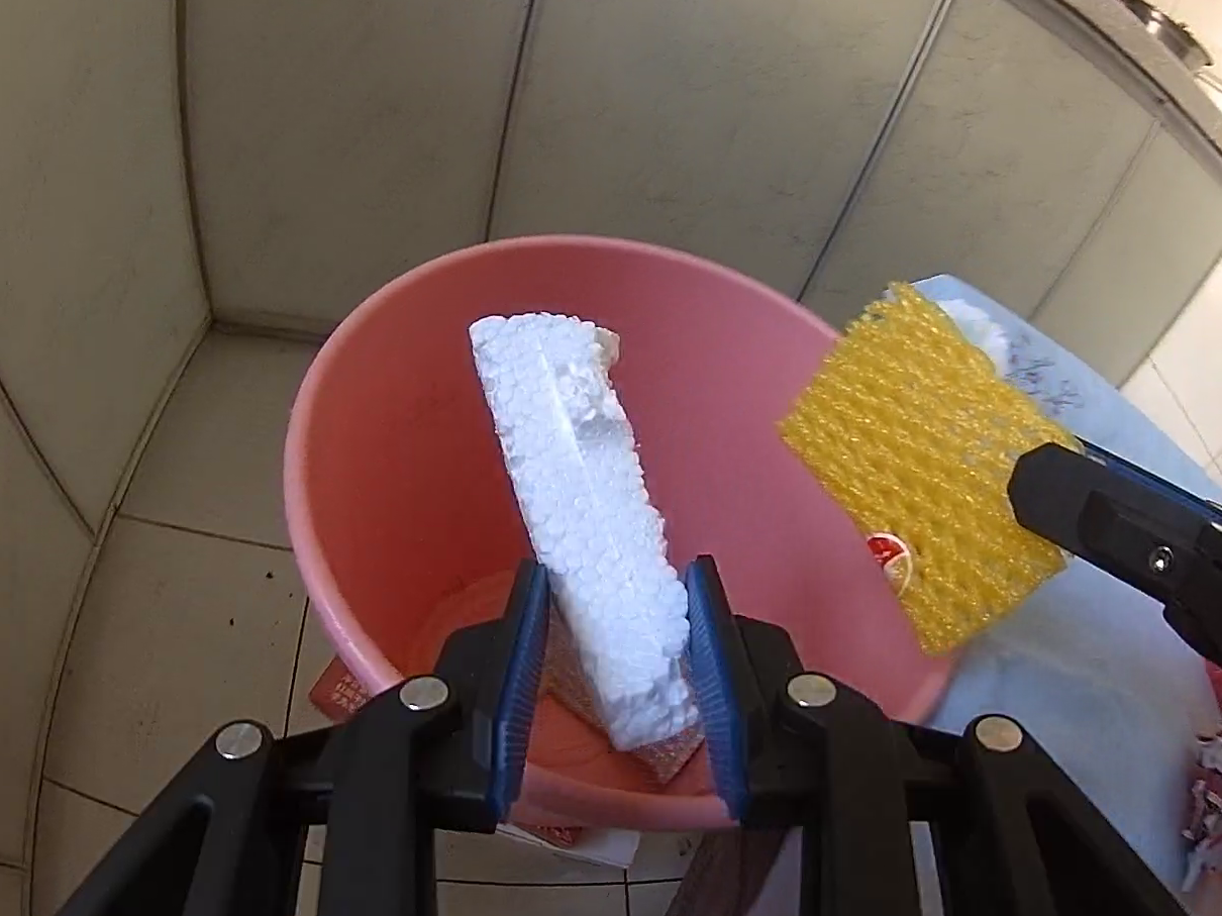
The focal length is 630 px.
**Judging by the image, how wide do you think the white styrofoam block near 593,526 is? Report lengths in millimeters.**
26 millimeters.

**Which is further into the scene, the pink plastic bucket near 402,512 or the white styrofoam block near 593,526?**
The pink plastic bucket.

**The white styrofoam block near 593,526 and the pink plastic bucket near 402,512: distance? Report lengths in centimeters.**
15.0 centimeters.

